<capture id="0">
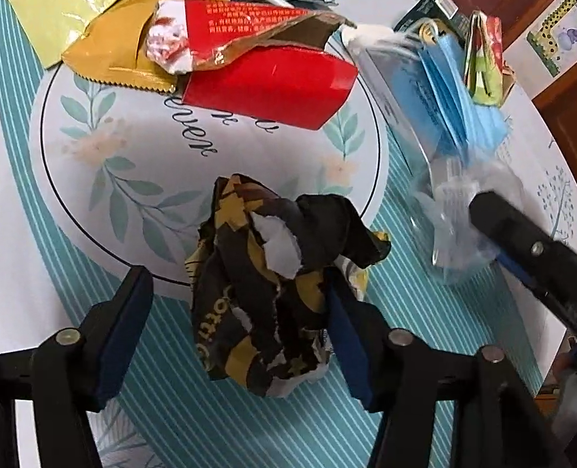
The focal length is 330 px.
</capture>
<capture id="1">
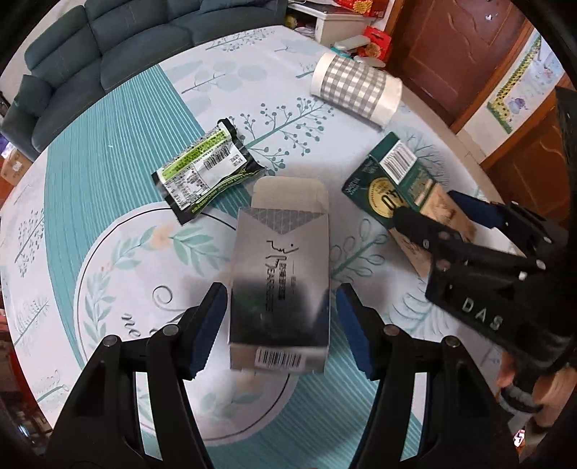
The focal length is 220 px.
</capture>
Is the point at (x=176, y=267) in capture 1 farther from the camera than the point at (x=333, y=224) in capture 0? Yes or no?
Yes.
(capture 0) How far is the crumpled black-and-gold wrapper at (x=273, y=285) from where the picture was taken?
10.1 cm.
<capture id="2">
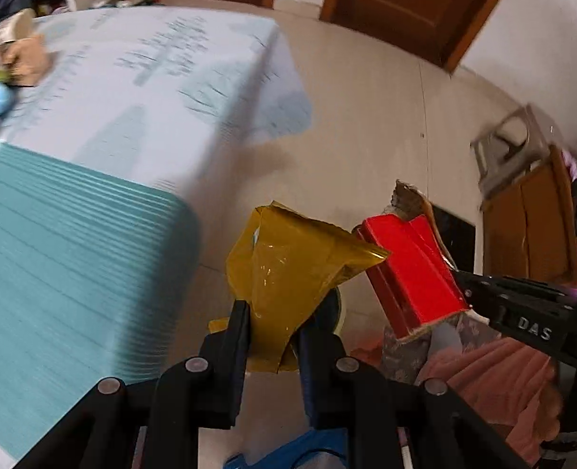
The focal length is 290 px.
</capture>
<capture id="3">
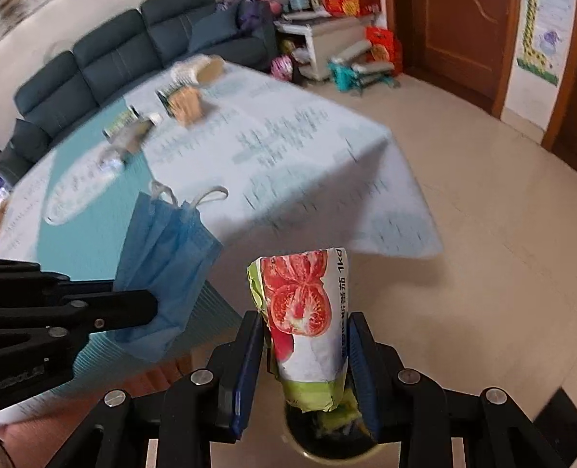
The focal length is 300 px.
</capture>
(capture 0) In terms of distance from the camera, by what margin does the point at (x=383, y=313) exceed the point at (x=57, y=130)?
3.6 cm.
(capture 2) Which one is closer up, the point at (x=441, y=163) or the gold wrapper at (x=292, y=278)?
The gold wrapper at (x=292, y=278).
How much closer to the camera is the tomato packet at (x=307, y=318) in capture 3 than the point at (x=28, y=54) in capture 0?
2.1 cm.
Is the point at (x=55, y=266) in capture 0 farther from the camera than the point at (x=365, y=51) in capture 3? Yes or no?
No.
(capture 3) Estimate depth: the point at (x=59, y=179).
39.4 cm.
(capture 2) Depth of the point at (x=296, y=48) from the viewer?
121.9 cm.
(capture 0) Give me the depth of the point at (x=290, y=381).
10.2 cm.
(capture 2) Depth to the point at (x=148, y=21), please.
23.2 cm.
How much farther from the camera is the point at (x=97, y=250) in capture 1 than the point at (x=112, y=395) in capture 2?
7.3 cm.
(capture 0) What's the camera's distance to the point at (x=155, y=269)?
12.4 cm.
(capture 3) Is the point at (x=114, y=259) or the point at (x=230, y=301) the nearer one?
The point at (x=114, y=259).
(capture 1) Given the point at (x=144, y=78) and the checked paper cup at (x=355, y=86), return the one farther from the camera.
The point at (x=144, y=78).
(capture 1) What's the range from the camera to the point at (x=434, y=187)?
13.4 cm.
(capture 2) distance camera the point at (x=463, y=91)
136.6 cm.
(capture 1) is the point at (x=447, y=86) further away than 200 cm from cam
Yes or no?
No.
